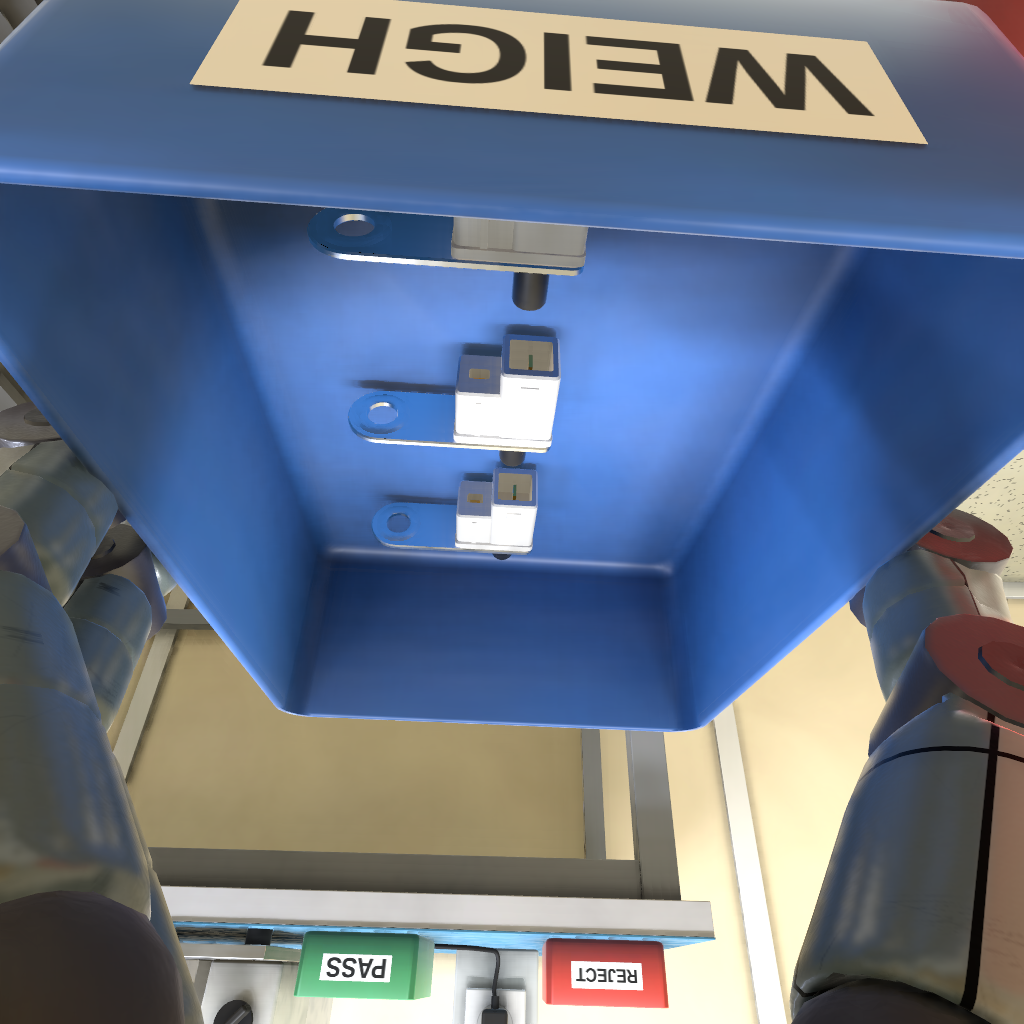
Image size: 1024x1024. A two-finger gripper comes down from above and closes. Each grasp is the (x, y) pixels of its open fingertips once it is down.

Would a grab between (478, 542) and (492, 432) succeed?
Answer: Yes

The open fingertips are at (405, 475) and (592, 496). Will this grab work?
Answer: Yes

